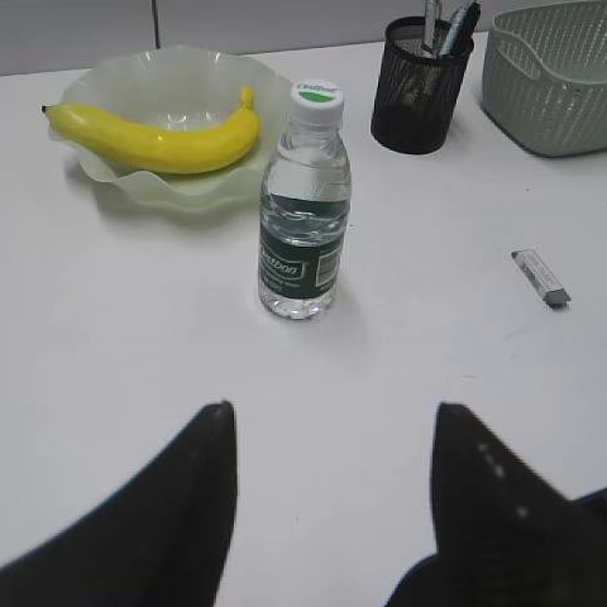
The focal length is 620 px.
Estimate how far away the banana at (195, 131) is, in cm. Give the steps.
Actual size ≈ 15.6 cm
Opposite edges: (79, 143), (259, 126)
Apparent size = sqrt((259 - 79)^2 + (143 - 126)^2) = 181 px
Depth = focal length * actual size / apparent size = 620 * 15.6 / 181 = 53.4 cm
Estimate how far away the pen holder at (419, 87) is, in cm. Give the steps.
Actual size ≈ 7.4 cm
Opposite edges: (380, 75), (456, 98)
Apparent size = sqrt((456 - 380)^2 + (98 - 75)^2) = 79 px
Depth = focal length * actual size / apparent size = 620 * 7.4 / 79 = 58.1 cm
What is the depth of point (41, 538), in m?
0.336
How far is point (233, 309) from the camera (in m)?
0.456
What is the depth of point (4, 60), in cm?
63.0
